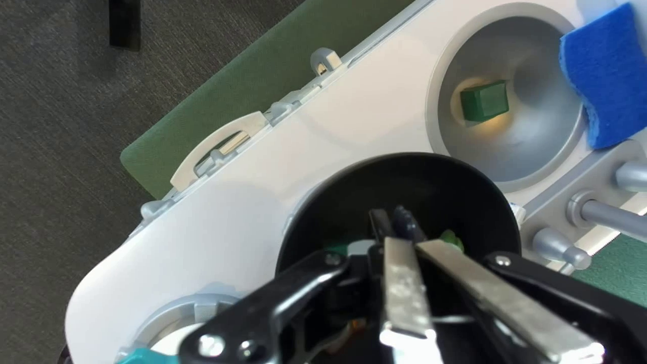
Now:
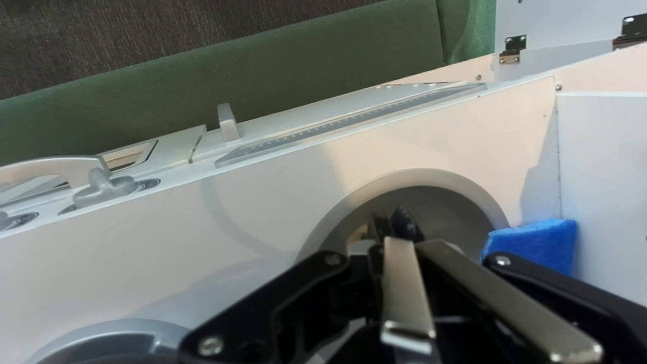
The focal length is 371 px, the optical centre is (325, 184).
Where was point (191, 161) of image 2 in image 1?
[320, 86]
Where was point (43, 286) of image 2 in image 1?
[287, 165]
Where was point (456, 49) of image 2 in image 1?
out of view
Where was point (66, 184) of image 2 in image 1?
[245, 137]
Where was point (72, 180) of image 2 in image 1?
[249, 131]
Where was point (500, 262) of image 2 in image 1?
on the gripper
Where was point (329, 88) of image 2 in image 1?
[375, 23]
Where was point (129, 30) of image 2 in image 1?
[189, 57]
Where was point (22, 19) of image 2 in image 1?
[114, 82]
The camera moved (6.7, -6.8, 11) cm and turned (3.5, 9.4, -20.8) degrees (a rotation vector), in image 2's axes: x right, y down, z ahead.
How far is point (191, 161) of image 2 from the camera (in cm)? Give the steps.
Match in image 1: (320, 86)
Lens distortion: small
With the camera's turn undone = (320, 86) rotated by (-3.5, -9.4, 20.8) degrees = (291, 102)
Parallax in x = 291 - 191 = 100 px
Pixels from centre = 291 - 325 = -34 px
Depth = (focal length · move right - pixels from centre · move ahead) / parallax = (371 · 6.7 - (-34) · 11) / 100 = (2485.7 - (-374)) / 100 = 2859.7 / 100 = 28.6 cm
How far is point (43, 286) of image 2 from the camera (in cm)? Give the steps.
Match in image 1: (287, 165)
Lens distortion: small
With the camera's turn undone = (287, 165) rotated by (-3.5, -9.4, 20.8) degrees = (231, 163)
Parallax in x = 231 - 43 = 188 px
Pixels from centre = 231 - 325 = -94 px
Depth = (focal length · move right - pixels from centre · move ahead) / parallax = (371 · 6.7 - (-94) · 11) / 188 = (2485.7 - (-1034)) / 188 = 3519.7 / 188 = 18.7 cm
